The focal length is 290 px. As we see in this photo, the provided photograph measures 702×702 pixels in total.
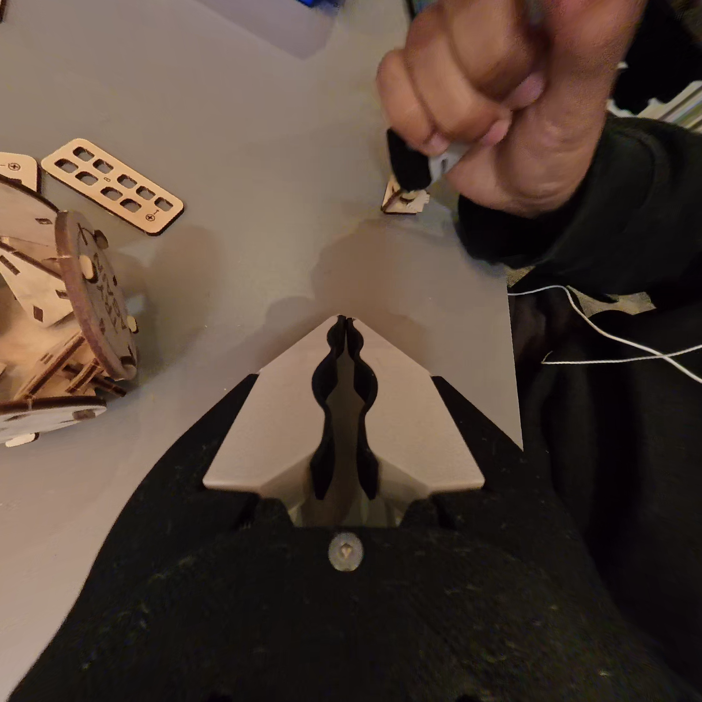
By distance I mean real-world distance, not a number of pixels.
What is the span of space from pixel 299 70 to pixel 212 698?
0.302 metres

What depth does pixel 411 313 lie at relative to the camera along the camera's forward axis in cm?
18.9

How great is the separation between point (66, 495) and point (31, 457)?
0.018 meters

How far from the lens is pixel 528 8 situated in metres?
0.088

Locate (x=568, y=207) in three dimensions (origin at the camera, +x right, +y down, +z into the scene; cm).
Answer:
(13.3, -8.7, 18.0)

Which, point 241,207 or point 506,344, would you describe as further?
point 506,344

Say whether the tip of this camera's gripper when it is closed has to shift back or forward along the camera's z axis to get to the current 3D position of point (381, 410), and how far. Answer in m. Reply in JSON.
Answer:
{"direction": "back", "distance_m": 0.069}

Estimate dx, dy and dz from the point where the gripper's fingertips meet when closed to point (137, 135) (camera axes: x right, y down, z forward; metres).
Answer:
(-0.112, -0.098, 0.002)

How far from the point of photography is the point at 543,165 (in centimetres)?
12.7

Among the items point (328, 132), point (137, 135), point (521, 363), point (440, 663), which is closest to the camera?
point (440, 663)

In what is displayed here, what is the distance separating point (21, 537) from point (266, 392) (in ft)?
0.328

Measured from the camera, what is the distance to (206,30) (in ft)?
0.626

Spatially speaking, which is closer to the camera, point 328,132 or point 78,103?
point 78,103

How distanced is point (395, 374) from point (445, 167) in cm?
11.6

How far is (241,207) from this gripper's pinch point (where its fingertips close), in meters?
0.091

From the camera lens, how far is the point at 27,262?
3.72 inches

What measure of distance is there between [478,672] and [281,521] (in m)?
0.037

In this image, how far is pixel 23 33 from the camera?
147 mm

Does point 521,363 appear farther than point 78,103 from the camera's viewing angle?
Yes

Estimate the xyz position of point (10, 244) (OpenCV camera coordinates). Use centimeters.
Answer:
(-11.2, -3.5, 9.7)

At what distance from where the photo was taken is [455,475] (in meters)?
0.067

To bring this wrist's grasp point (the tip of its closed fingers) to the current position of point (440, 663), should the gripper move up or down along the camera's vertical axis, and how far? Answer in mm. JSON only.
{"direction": "down", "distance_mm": 56}

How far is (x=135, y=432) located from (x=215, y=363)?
4.1 cm

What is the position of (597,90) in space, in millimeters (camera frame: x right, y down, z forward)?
(81, -85, 97)

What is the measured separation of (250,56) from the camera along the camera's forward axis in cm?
19.9

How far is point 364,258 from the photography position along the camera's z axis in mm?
187

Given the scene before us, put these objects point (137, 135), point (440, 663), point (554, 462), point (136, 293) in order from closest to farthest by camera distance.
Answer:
point (440, 663)
point (136, 293)
point (137, 135)
point (554, 462)
